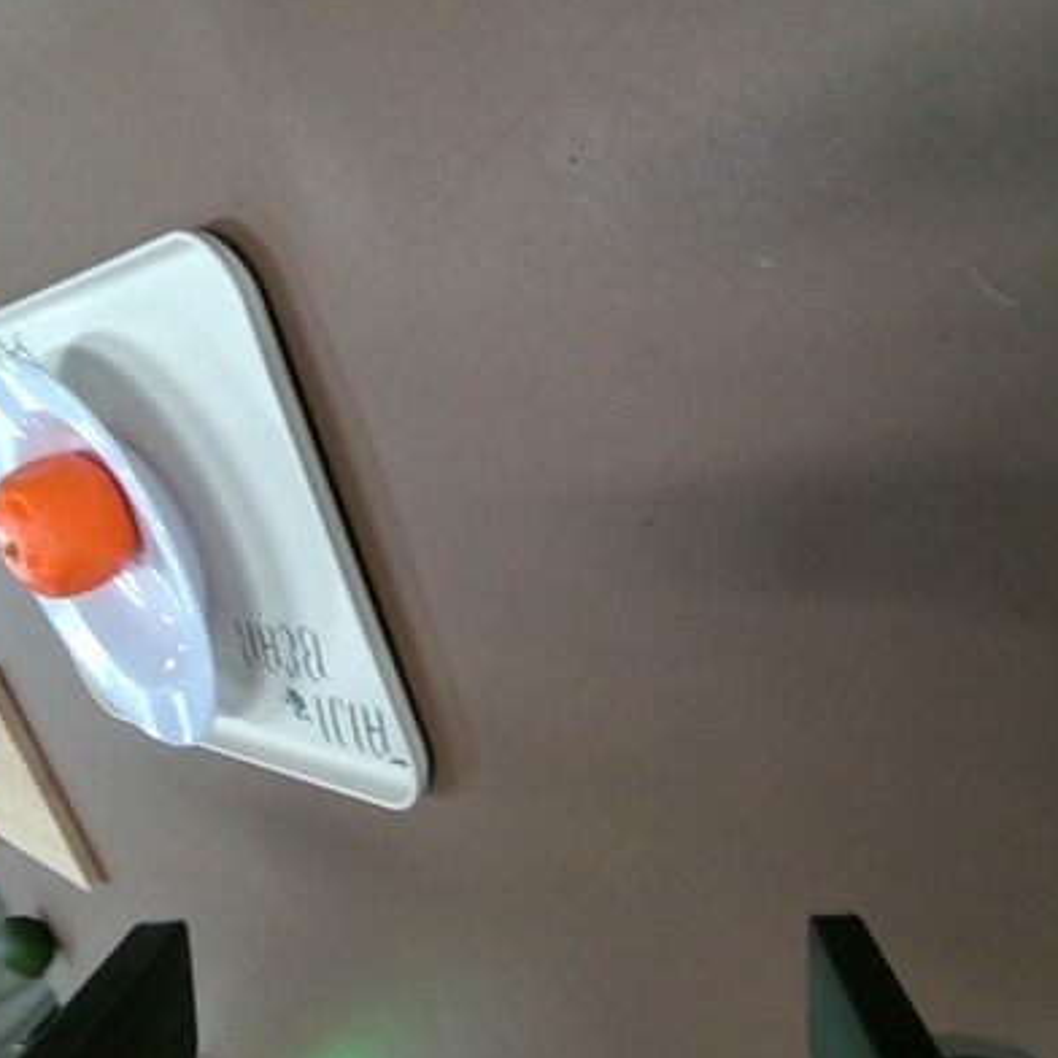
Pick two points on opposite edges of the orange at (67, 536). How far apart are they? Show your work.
Physical size ≈ 7.1 cm
Edge pixels: (30, 461), (93, 587)
Apparent size = sqrt((93 - 30)^2 + (587 - 461)^2) = 141 px
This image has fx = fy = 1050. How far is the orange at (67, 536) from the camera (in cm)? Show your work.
Depth = focal length * physical size / apparent size = 1050 * 7.1 / 141 = 52.9 cm
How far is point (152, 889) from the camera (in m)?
0.896
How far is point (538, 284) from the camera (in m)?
0.307
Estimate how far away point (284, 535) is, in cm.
46.4
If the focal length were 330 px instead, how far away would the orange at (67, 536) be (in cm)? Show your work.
Depth = focal length * physical size / apparent size = 330 * 7.1 / 141 = 16.6 cm
